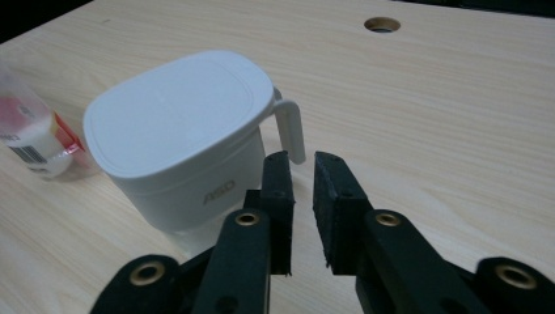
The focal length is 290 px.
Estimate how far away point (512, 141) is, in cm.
24.7
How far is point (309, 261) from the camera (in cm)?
19.5
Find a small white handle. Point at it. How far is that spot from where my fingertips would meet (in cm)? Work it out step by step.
Where the fingertips would meet: pixel (299, 178), depth ≈ 11.2 cm
Small white handle: pixel (291, 130), depth ≈ 19.2 cm
Forward = object depth - fingertip depth = 19.2 - 11.2 = 8.0 cm
Right of the fingertips ≈ 0.1 cm
Down from the fingertips ≈ -2.7 cm
Straight-line distance = sqrt(forward^2 + right^2 + down^2) = sqrt(8.0^2 + 0.1^2 + (-2.7)^2) = 8.4 cm
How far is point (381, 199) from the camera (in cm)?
22.1
